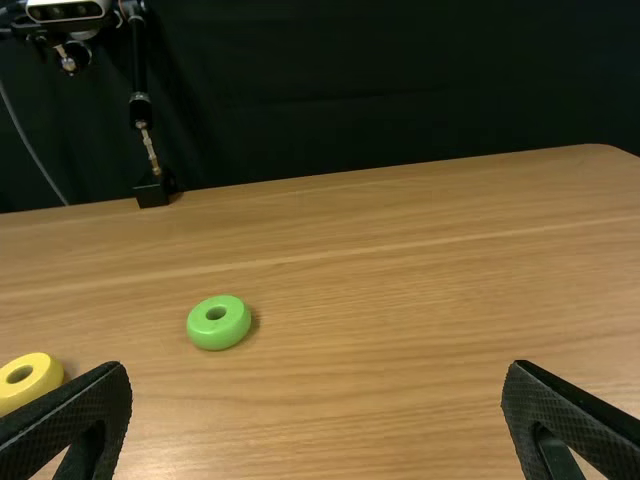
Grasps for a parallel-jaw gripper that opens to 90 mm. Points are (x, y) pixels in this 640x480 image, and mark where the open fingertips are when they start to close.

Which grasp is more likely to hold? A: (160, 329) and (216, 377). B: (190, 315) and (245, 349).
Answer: B

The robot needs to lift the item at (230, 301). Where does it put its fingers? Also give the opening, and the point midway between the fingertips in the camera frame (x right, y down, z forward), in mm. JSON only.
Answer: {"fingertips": [[177, 343], [262, 312]], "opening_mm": 75, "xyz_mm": [-79, 74, 332]}

